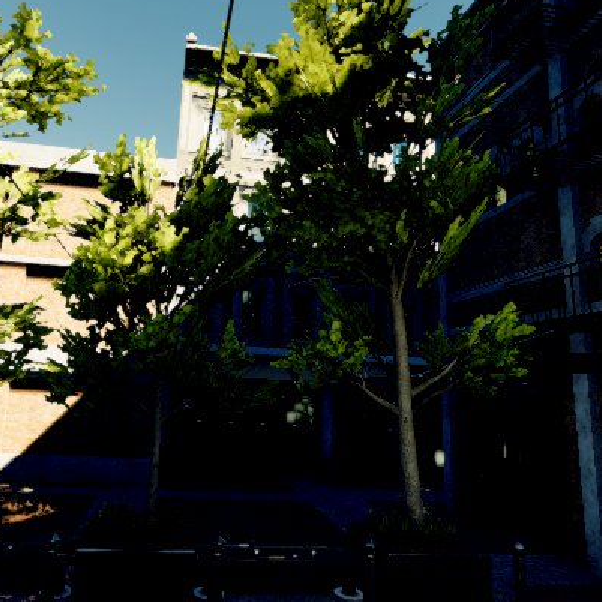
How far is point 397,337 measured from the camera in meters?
6.93

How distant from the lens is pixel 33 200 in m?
6.17

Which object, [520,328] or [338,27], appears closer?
[338,27]

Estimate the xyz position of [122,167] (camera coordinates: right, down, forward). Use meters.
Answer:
(-2.52, -1.90, 6.43)

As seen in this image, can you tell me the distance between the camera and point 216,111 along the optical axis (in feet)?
51.7

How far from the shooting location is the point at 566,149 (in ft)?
30.9

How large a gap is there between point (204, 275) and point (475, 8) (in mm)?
10434

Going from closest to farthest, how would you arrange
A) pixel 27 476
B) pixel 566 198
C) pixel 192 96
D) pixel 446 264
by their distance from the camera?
pixel 446 264 < pixel 566 198 < pixel 27 476 < pixel 192 96

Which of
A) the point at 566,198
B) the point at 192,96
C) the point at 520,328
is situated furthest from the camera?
the point at 192,96

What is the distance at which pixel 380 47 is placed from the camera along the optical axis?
22.4ft

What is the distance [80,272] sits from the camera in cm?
595

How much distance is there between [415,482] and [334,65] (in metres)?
5.36

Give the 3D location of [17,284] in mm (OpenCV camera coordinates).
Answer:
(-7719, -466, 12079)

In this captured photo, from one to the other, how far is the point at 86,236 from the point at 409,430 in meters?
5.35

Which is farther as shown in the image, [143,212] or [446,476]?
[446,476]

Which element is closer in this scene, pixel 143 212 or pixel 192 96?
pixel 143 212

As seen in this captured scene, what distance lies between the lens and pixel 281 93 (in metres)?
6.32

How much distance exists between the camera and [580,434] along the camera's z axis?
8.75 metres

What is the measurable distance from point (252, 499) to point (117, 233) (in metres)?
7.24

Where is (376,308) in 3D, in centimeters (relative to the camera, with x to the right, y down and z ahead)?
(232, 20, 1609)

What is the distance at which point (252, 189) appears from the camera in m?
15.7

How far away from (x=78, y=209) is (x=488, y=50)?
1134cm

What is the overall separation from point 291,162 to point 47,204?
3.83m
